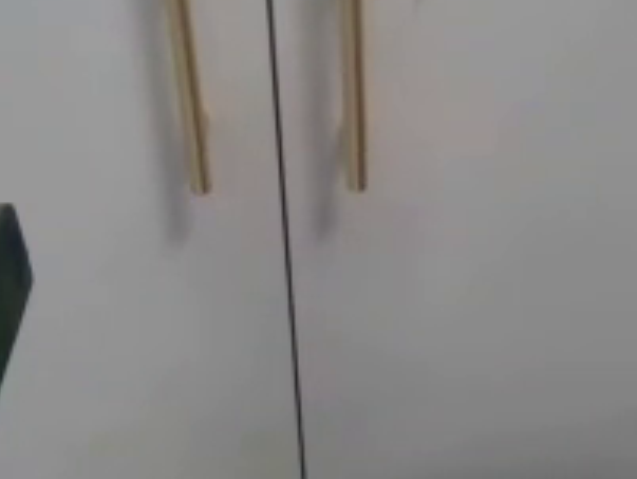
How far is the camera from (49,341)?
0.631 metres

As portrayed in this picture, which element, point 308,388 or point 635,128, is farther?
point 308,388

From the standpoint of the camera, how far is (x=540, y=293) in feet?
2.009

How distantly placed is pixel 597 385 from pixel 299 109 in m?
0.272

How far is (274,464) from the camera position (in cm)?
69.5

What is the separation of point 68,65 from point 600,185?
11.50 inches

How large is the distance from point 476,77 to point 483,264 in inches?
4.74

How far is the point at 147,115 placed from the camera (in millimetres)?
546

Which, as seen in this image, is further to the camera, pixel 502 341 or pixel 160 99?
pixel 502 341

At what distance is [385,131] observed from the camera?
552 mm

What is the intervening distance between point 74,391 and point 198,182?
0.201 meters

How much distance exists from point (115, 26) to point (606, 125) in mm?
259

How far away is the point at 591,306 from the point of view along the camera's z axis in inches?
24.36

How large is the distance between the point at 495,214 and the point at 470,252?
0.029 m

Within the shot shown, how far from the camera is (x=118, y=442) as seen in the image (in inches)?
26.84

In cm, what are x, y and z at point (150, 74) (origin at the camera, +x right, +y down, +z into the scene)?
(-8.5, -8.4, 53.2)

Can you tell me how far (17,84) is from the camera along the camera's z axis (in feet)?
1.757

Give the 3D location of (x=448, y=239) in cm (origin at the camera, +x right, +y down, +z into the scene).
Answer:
(7.5, 0.0, 59.1)

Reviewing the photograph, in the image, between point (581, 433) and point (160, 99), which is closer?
point (160, 99)

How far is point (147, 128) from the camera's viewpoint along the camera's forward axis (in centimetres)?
55.0

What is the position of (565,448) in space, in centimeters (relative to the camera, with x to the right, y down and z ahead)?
(16.8, 14.1, 68.7)
